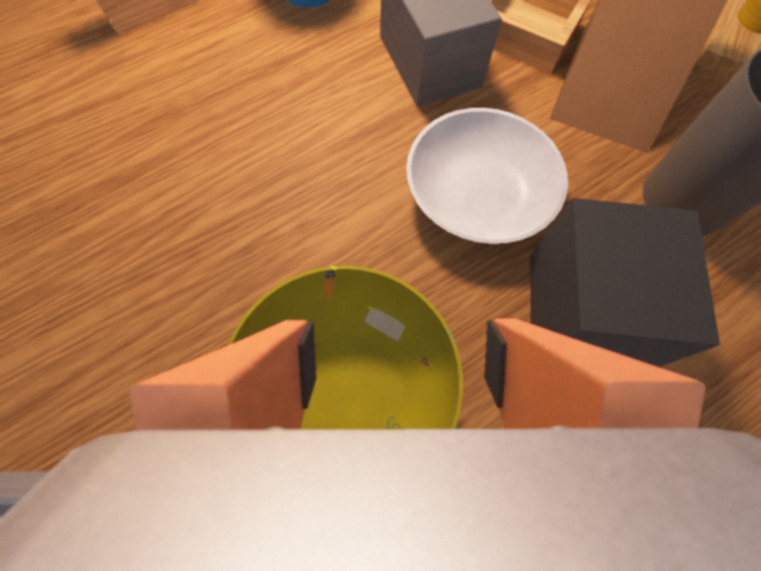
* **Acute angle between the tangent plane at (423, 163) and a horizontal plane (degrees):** 48
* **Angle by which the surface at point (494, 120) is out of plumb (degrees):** 31
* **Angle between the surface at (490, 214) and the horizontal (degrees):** 0
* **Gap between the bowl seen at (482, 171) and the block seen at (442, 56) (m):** 0.04
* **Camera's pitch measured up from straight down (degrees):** 22
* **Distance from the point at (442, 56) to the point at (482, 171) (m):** 0.09
